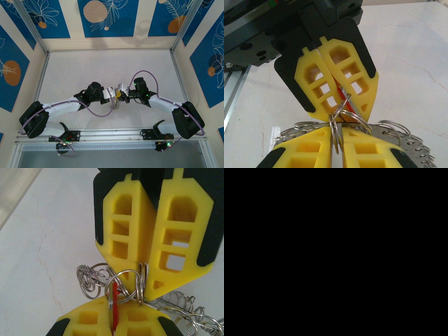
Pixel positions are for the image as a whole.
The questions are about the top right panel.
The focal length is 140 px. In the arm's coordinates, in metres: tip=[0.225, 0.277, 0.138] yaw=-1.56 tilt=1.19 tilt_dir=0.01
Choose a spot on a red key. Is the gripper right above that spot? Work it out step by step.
Red key: at (340, 92)
Where the gripper would land: (337, 133)
Offset right in the picture ~ 0.001 m
Offset up in the picture ~ 0.015 m
Picture right, in the arm's axes = (cos(yaw), sin(yaw)) = (cos(-1.56), sin(-1.56)) = (0.011, -1.000)
Picture up, in the arm's axes = (-sin(yaw), cos(yaw)) = (1.000, 0.011)
Move = offset right * picture right + offset up * picture up = 0.001 * (0.011, -1.000) + 0.015 * (1.000, 0.011) = (0.015, -0.001) m
Goal = tip + move = (0.225, 0.277) + (0.015, -0.001) = (0.240, 0.276) m
Distance to move = sqrt(0.015**2 + (-0.001)**2) = 0.015 m
Lined up (within 0.02 m)? 0.015 < 0.02, so yes
